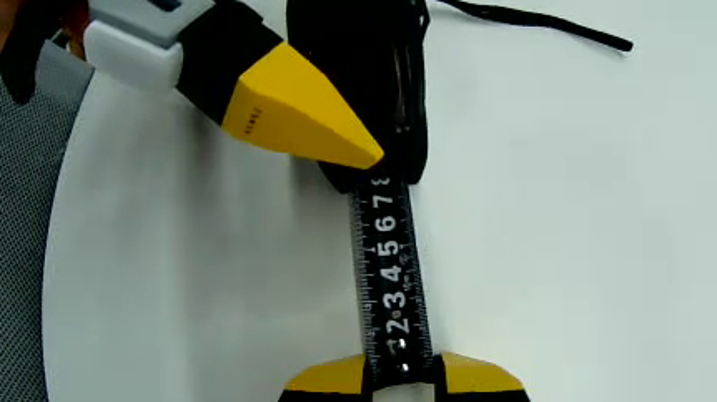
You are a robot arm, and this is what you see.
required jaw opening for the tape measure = 2.2 cm
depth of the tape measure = 11.4 cm
